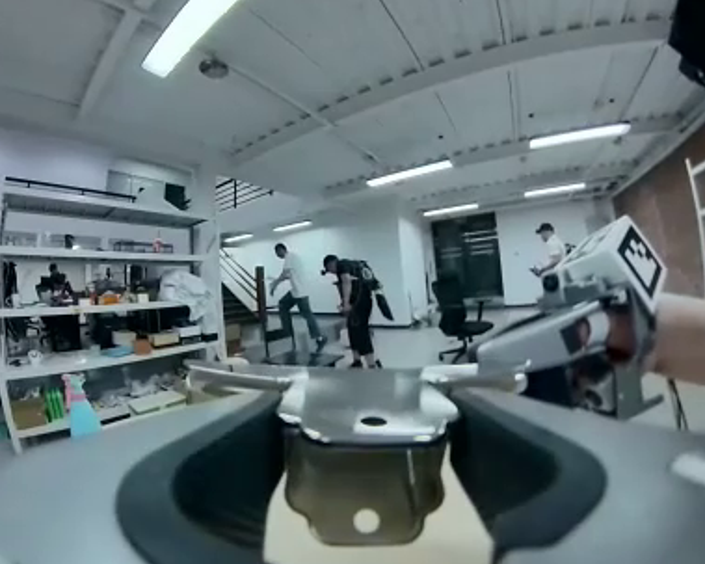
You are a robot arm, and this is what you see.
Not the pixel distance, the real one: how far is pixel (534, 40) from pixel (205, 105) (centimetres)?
Straight-line distance, pixel (534, 40) to pixel (205, 105): 190 cm.
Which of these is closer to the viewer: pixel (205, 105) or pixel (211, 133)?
Checking pixel (205, 105) against pixel (211, 133), the one with less depth is pixel (205, 105).
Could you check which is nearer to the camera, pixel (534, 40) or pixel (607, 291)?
Out of pixel (534, 40) and pixel (607, 291), closest to the camera is pixel (607, 291).
